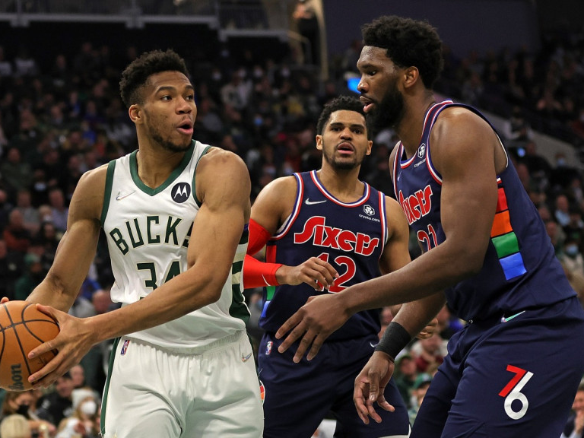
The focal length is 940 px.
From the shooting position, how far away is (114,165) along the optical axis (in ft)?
14.5

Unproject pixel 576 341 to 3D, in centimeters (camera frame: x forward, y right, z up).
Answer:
(369, 112, -48)

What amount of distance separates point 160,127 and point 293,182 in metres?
1.53

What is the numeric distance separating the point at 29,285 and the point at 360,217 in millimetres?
7530

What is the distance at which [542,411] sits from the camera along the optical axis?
3.60 meters

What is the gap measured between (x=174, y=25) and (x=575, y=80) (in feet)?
36.8

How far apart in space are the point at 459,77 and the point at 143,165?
21.2 m

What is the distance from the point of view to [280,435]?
5211mm

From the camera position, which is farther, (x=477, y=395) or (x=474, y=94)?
(x=474, y=94)

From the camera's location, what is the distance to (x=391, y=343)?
13.9 feet

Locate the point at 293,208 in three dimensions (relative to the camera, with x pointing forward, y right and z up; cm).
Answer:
(557, 1, 6)

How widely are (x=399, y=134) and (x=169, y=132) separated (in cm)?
104

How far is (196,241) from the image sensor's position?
3976 millimetres

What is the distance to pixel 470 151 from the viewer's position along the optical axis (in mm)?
3578

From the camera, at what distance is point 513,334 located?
3672 mm

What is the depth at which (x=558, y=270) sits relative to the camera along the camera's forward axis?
3.80 metres

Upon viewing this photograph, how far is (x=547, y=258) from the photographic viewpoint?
3783 millimetres

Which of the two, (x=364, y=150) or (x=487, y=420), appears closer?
(x=487, y=420)

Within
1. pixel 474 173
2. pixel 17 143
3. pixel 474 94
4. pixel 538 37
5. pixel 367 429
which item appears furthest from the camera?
pixel 538 37

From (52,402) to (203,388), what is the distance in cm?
594

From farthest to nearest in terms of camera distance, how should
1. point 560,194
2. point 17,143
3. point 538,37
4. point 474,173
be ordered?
1. point 538,37
2. point 560,194
3. point 17,143
4. point 474,173

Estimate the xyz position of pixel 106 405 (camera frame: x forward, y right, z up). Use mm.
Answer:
(4190, -826, -829)

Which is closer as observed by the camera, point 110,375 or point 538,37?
point 110,375
